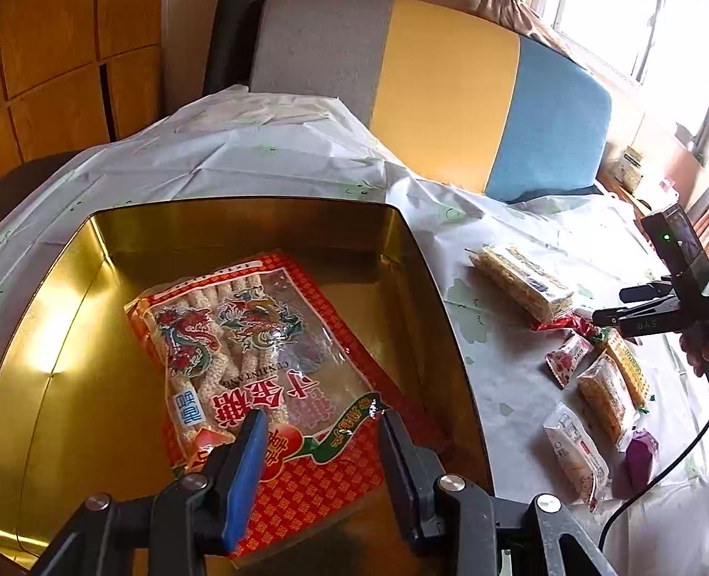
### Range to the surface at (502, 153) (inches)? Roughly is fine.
About 34 inches.

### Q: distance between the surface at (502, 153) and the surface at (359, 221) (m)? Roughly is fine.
About 0.81 meters.

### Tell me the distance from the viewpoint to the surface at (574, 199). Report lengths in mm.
About 841 millimeters.

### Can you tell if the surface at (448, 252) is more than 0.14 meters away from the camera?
Yep.

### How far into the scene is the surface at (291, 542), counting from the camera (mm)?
About 124 millimeters.

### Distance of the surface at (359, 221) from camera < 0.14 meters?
Nope.

